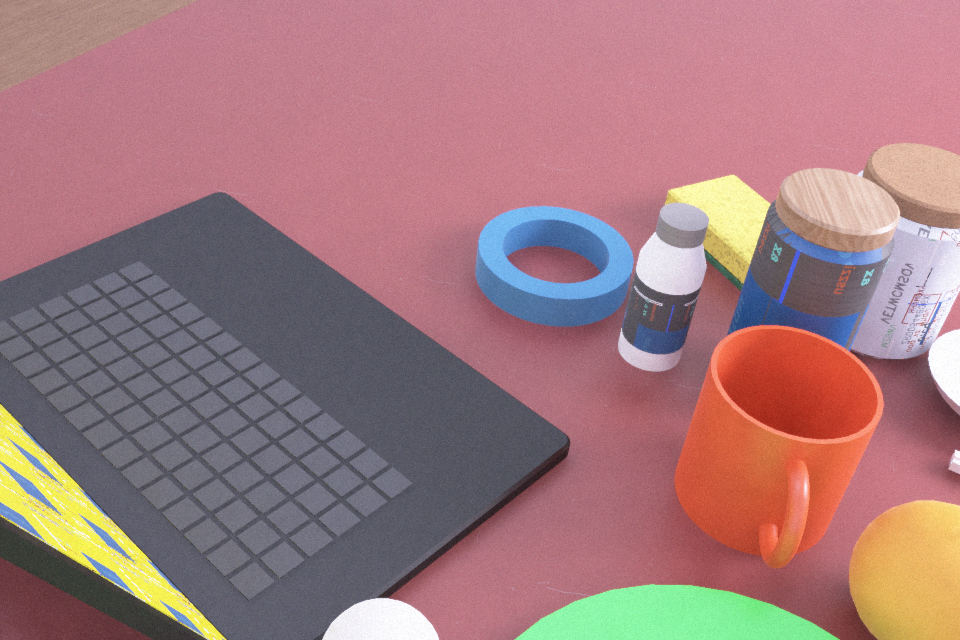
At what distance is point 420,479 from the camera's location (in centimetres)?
58.2

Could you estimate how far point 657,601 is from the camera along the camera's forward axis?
53.2cm

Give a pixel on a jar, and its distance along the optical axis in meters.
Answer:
(819, 255), 0.583 meters

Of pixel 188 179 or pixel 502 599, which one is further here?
pixel 188 179

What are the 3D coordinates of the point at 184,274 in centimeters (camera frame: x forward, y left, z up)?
(70.0, 19.7, 3.0)

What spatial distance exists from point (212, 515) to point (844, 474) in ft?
1.084

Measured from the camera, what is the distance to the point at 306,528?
0.548m

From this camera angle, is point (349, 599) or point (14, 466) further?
point (349, 599)

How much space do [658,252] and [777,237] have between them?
0.074 metres

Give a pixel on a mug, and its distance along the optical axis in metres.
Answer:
(764, 462), 0.537 metres

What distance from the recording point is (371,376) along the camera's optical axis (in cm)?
64.2

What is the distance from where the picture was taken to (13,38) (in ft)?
9.601

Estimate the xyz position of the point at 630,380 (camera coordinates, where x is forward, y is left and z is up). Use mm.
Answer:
(680, -97, -39)

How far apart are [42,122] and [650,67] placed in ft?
1.838

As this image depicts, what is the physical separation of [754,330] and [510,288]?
0.181m

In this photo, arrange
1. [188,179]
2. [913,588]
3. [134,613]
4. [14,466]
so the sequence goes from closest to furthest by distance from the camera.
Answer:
[134,613]
[14,466]
[913,588]
[188,179]

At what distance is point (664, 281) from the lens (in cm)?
64.2

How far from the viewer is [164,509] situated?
550mm

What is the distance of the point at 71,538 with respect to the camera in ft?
1.260
